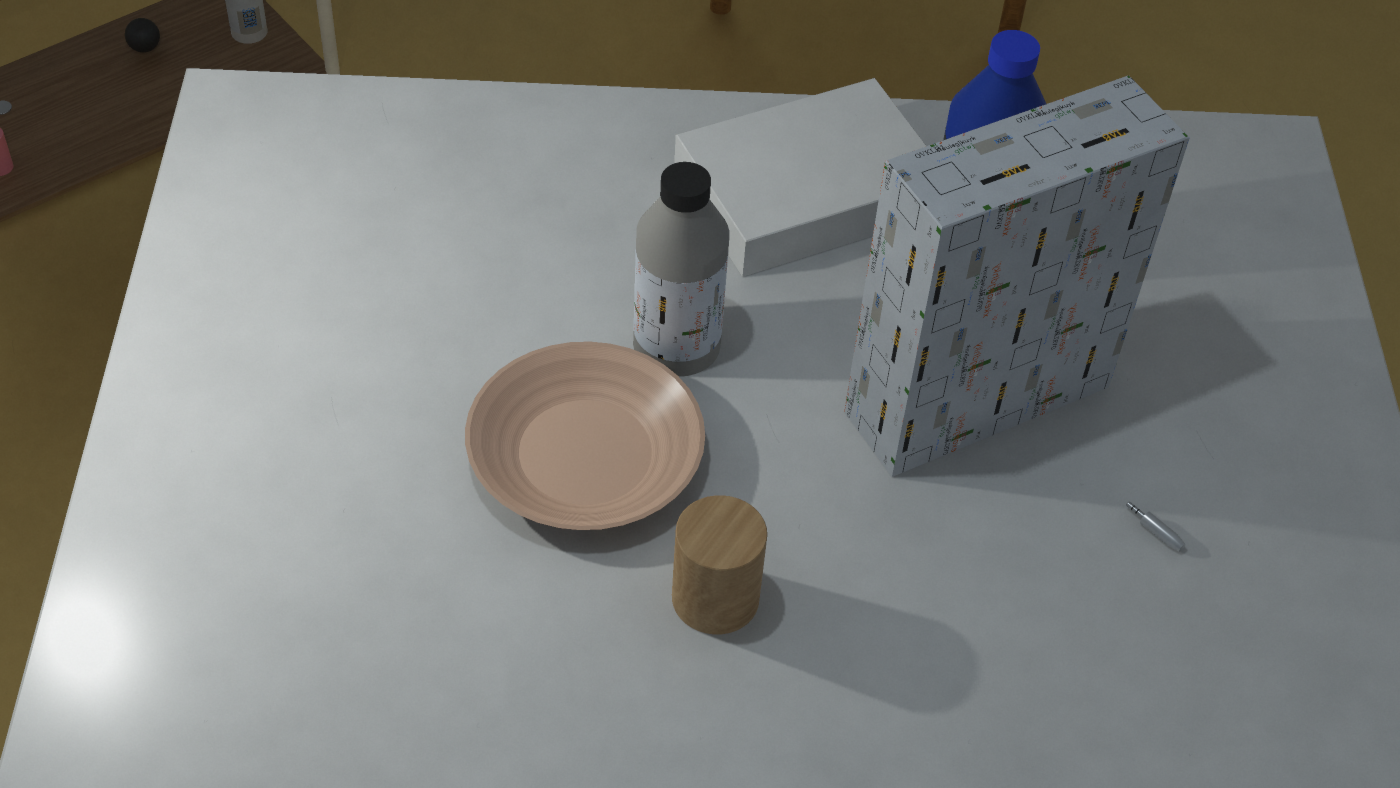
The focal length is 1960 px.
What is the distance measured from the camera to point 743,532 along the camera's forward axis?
1102 mm

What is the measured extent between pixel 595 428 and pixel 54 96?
1448mm

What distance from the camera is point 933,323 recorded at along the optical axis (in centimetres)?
111.0

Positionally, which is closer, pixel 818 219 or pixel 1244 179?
pixel 818 219

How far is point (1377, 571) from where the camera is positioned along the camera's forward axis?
1.187 m

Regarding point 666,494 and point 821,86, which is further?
point 821,86

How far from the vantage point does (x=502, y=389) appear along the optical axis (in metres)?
1.222

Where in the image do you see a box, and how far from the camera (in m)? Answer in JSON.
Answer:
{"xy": [800, 172], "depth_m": 1.334}

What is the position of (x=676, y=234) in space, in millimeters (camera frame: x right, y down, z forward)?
(-14, -96, 1172)

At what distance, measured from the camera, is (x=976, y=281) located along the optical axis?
1100 mm

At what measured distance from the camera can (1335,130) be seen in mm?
2491

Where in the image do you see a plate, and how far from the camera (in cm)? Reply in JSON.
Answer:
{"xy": [584, 435], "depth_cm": 122.1}

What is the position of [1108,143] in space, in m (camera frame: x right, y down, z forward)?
(0.228, -0.140, 1.093)

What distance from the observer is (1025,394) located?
122.2 centimetres

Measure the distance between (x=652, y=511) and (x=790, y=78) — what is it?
4.701 feet

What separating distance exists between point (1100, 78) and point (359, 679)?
1.694 metres

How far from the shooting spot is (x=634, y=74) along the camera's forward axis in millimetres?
2498

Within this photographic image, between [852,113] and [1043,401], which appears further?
[852,113]

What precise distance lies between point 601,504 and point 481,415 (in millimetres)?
95
